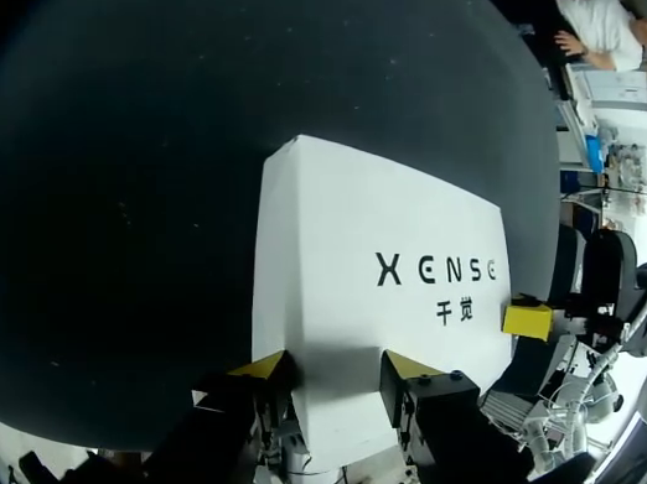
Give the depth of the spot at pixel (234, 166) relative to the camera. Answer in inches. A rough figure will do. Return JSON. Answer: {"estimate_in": 5}
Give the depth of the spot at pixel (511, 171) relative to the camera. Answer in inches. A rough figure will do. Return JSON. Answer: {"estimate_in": 11}
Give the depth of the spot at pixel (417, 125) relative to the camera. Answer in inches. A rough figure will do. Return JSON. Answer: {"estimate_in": 8}
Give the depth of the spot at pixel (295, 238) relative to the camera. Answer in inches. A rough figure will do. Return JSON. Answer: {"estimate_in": 4}
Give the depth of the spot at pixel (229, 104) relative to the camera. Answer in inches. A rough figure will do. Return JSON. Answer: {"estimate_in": 5}
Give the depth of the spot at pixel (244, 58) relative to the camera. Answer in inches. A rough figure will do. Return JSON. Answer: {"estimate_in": 5}
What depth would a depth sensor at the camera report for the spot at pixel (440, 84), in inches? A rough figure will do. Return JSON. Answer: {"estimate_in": 8}
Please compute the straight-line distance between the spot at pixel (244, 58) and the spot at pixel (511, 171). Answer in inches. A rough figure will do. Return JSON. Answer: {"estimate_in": 13}
